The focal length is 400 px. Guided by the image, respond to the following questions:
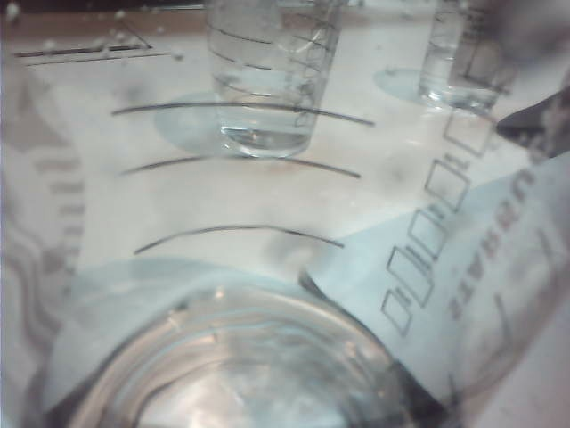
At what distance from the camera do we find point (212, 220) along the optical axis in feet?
0.626

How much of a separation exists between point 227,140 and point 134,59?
167mm

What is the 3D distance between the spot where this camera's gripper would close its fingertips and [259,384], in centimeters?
2.5

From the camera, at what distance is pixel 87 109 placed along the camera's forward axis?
0.266m

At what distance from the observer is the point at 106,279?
0.155m

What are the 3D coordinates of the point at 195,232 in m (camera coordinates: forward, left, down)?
(0.183, 0.044, 0.008)

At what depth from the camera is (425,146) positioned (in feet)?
0.928

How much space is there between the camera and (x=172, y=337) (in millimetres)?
129

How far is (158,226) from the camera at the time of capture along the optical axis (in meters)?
0.183

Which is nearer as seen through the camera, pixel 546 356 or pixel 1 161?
pixel 546 356

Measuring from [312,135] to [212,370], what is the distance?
0.188m

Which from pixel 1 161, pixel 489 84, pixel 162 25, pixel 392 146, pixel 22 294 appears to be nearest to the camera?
pixel 22 294

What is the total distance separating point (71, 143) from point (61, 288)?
0.113 metres

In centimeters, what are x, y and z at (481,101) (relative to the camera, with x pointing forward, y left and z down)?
(33.2, -15.4, -9.3)

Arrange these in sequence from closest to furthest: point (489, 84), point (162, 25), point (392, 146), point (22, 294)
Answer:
point (22, 294), point (392, 146), point (489, 84), point (162, 25)

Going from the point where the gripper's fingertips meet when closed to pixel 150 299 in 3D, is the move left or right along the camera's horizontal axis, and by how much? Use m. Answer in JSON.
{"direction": "left", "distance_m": 0.043}

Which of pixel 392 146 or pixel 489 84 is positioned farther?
pixel 489 84

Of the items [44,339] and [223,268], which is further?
[223,268]

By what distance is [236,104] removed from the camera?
8.97 inches

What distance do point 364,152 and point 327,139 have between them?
2.7 cm

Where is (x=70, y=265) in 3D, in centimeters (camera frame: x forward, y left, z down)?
(15.8, 8.6, 2.0)

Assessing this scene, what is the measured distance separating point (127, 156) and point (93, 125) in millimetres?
44

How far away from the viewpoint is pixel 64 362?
4.95 inches

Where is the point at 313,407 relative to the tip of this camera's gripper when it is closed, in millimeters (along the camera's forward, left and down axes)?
(18, -15, 16)

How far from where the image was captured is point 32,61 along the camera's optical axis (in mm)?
317

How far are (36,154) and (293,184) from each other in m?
0.138
